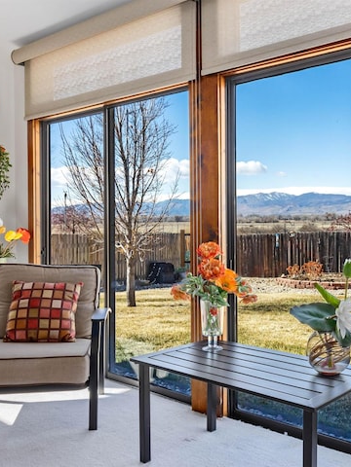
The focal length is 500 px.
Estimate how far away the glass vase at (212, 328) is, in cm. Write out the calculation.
Edge pixels: (207, 300), (204, 349)
Real size ≈ 25.7 cm
Apparent size = sqrt((207 - 204)^2 + (349 - 300)^2) = 49 px
Depth = focal length * real size / apparent size = 500 * 25.7 / 49 = 262.2 cm
